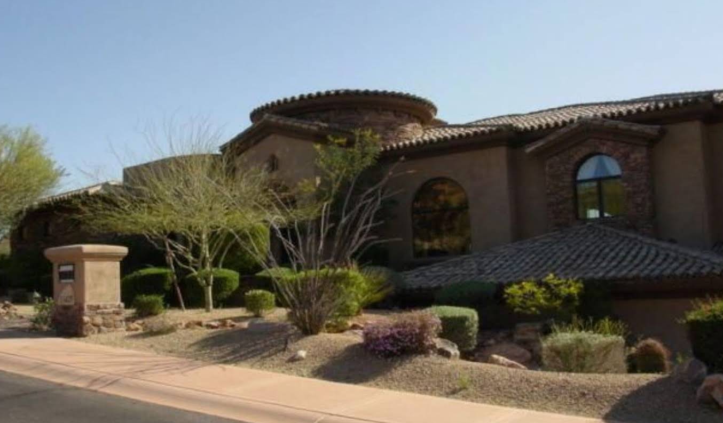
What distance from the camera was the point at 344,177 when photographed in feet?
78.3

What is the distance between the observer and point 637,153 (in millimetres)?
21743

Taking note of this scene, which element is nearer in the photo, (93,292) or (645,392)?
(645,392)

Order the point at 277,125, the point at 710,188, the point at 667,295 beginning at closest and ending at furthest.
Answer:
the point at 667,295 → the point at 710,188 → the point at 277,125

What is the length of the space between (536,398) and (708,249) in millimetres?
12928

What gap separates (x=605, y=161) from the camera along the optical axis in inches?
890

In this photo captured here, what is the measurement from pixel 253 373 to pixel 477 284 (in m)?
7.63

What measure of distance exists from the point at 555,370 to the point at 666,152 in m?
11.9

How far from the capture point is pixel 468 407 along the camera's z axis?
9.56m

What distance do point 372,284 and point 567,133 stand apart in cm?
822

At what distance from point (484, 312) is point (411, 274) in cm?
392

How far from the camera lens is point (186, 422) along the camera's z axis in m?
9.01

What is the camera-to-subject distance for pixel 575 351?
1153 centimetres

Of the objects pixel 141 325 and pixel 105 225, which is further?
pixel 105 225

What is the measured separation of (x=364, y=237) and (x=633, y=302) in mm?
6765

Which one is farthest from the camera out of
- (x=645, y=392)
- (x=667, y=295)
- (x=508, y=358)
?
(x=667, y=295)

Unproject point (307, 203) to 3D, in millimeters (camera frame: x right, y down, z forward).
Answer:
(-1576, -233, 23330)

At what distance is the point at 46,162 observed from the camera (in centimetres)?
2612

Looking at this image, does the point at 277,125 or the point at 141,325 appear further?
the point at 277,125

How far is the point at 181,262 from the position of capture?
23606mm

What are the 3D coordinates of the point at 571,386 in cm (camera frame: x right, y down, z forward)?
(256, 214, 987)

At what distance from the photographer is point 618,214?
22361mm

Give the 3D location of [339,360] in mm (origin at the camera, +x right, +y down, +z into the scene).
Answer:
(-328, 2255, 12169)
